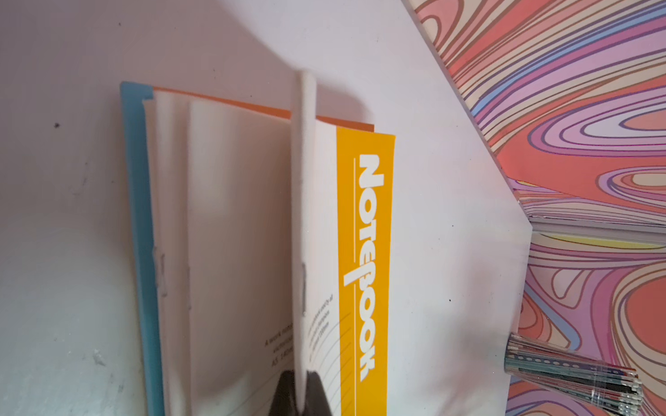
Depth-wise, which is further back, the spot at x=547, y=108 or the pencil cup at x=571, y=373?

As for the spot at x=547, y=108 and the pencil cup at x=571, y=373, the farther away is the pencil cup at x=571, y=373.

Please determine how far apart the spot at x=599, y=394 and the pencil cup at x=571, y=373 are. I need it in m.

Going straight from the spot at x=599, y=394 to the pencil cup at x=571, y=373 covers 0.043 metres.

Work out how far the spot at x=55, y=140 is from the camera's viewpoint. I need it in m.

In this image, the depth of the spot at x=55, y=140 is roughly 0.086 metres.

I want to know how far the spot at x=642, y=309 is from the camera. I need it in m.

The spot at x=642, y=309 is at a depth of 0.714 metres.

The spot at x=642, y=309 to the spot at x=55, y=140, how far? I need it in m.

The spot at x=642, y=309 and the spot at x=55, y=140 are 0.992 metres apart.

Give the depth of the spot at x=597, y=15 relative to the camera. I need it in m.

The image puts the spot at x=597, y=15 at a depth of 0.288 metres.

